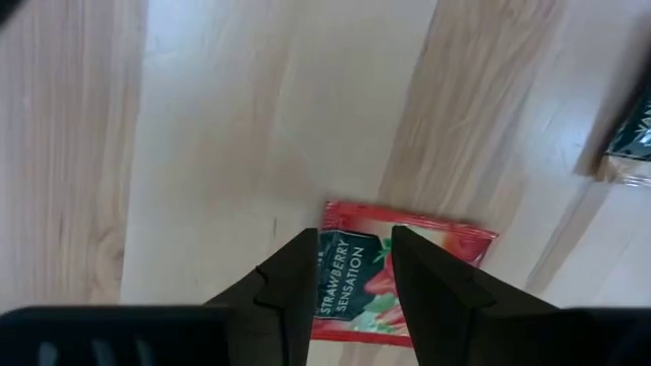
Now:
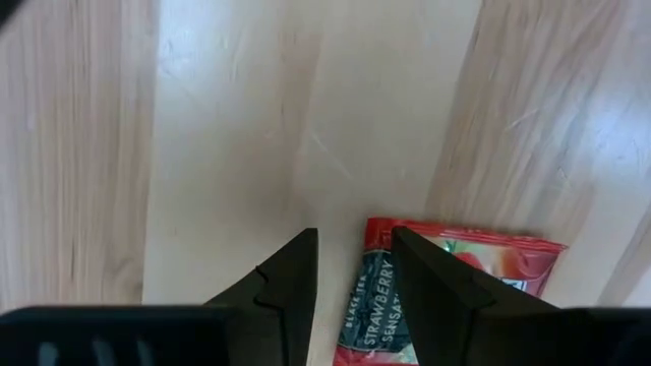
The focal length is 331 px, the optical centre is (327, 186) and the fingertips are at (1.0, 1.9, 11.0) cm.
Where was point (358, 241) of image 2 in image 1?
[316, 221]
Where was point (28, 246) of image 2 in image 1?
[20, 215]
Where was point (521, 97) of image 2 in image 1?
[463, 103]
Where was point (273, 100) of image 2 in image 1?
[247, 93]
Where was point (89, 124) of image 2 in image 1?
[80, 109]
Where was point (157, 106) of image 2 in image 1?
[143, 94]
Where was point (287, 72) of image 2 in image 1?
[260, 68]
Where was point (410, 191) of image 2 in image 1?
[365, 181]
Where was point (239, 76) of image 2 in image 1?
[218, 70]
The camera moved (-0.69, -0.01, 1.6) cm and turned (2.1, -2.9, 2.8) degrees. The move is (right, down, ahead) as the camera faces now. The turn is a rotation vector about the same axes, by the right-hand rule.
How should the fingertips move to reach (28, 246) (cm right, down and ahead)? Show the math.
Match in image 1: (20, 215)
Lens distortion: small
Without the rotation = (20, 215) rotated by (-2.1, 2.9, -2.8) degrees = (50, 240)
Disparity in x = 50 - 28 = 22 px
Pixels from centre = 50 - 327 = -277 px
Depth = (focal length * move right - pixels from centre * move ahead) / disparity = (331 * (-0.69) - (-277) * 1.6) / 22 = (-228.39 - (-443.2)) / 22 = 214.81 / 22 = 9.8 cm
Right of the camera = (x - centre x) * depth / focal length = (28 - 327) * 9.8 / 331 = -8.9 cm
Down from the camera = (y - centre y) * depth / focal length = (246 - 186) * 9.8 / 331 = 1.8 cm
From the fingertips = (right, down, depth) - fingertips = (-8.9, 1.8, 9.8) - (1.0, 1.9, 11.0) = (-9.9, -0.1, -1.2) cm
Would closing now pinch that exact spot? no
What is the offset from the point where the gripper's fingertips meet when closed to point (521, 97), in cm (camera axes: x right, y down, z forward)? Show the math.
Match in image 1: (463, 103)
Lens distortion: small
Without the rotation = (463, 103) rotated by (-2.1, 2.9, -2.8) degrees = (478, 107)
Disparity in x = 478 - 521 = -43 px
Pixels from centre = 478 - 327 = 151 px
Depth = (focal length * move right - pixels from centre * move ahead) / disparity = (331 * (-0.69) - 151 * 1.6) / (-43) = (-228.39 - 241.6) / (-43) = -469.99 / (-43) = 10.9 cm
Right of the camera = (x - centre x) * depth / focal length = (521 - 327) * 10.9 / 331 = 6.4 cm
Down from the camera = (y - centre y) * depth / focal length = (97 - 186) * 10.9 / 331 = -2.9 cm
From the fingertips = (right, down, depth) - fingertips = (6.4, -2.9, 10.9) - (1.0, 1.9, 11.0) = (5.4, -4.8, -0.1) cm
Would closing now pinch that exact spot? no
